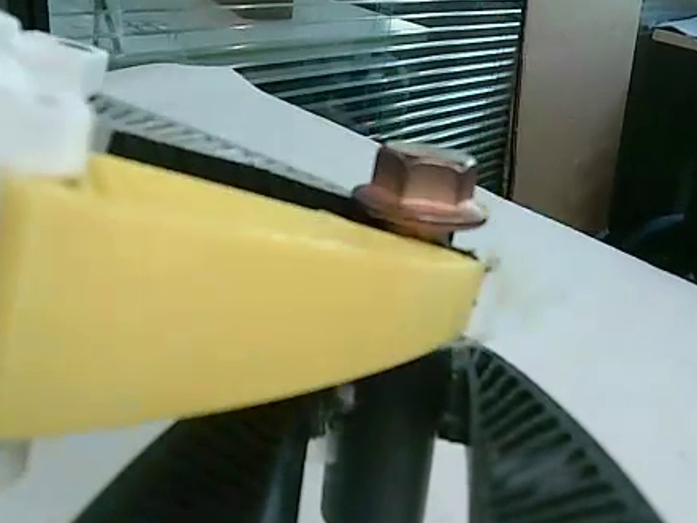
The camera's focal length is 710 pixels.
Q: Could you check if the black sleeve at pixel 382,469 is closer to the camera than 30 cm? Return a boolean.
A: True
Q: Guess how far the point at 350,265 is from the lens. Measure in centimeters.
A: Around 8.1 cm.
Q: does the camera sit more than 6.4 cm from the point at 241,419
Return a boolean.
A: True
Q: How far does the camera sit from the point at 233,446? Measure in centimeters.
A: Around 10.0 cm.
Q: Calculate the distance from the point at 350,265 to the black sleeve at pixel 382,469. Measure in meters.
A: Around 0.062 m.
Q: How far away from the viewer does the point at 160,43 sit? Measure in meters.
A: Around 0.787 m.
